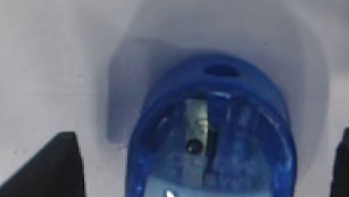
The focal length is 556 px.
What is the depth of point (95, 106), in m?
0.13
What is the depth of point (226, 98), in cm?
11.4
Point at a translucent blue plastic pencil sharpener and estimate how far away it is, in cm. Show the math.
Position in the image: (210, 163)
Edge pixels: (129, 140), (296, 155)
Apparent size = sqrt((296 - 129)^2 + (155 - 140)^2) = 168 px
Physical size: about 3.5 cm
Depth = focal length * physical size / apparent size = 556 * 3.5 / 168 = 11.6 cm
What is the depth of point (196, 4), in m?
0.13
